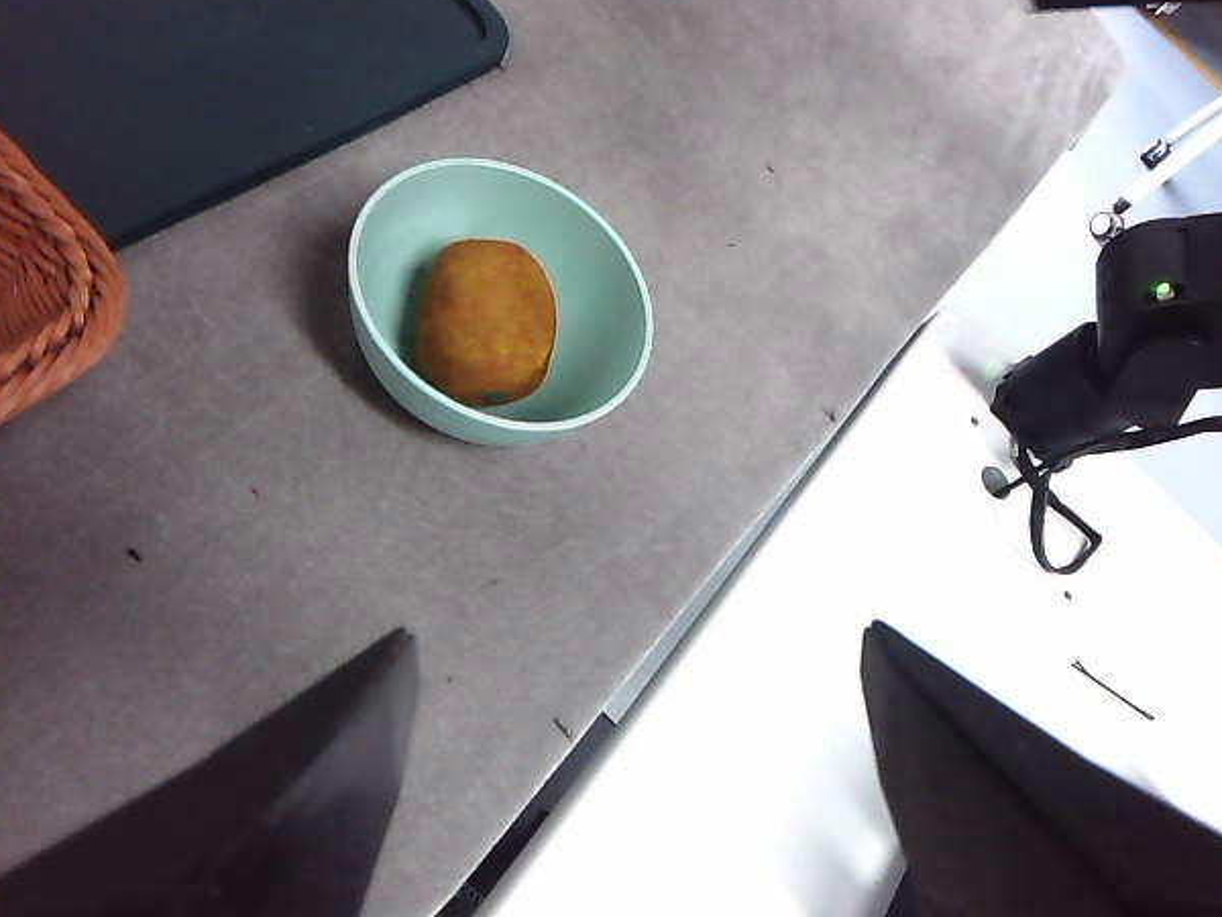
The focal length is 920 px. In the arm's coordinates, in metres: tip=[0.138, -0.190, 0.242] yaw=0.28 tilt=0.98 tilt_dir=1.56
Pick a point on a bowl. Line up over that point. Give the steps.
Bowl: pixel (445, 202)
Going straight down, the gripper lands at: (371, 866)
Error right in the picture: about -0.015 m, ignoring height (the point only appears right of the landing spot because of the viewpoint)
Error up in the picture: about 0.240 m
Picture right, in the arm's axes = (cos(yaw), sin(yaw)) = (cos(0.28), sin(0.28)) = (0.961, 0.276)
Picture up, in the arm's axes = (-sin(yaw), cos(yaw)) = (-0.276, 0.961)
Move = error right * picture right + error up * picture up = -0.015 * (0.961, 0.276) + 0.240 * (-0.276, 0.961) = (-0.081, 0.226) m
New position = tip + move = (0.138, -0.190) + (-0.081, 0.226) = (0.057, 0.036) m
Distance to move = sqrt((-0.081)^2 + 0.226^2) = 0.240 m
Already lined up (within 0.02 m)? 0.240 >= 0.02, so no
